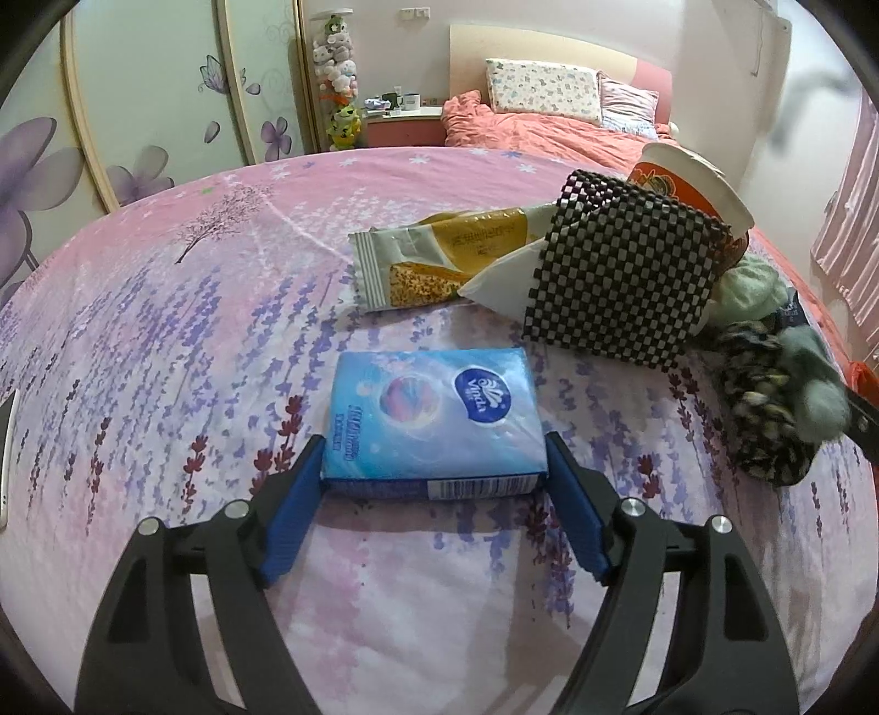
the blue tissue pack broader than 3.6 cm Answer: Yes.
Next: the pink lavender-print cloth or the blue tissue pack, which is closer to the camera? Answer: The blue tissue pack.
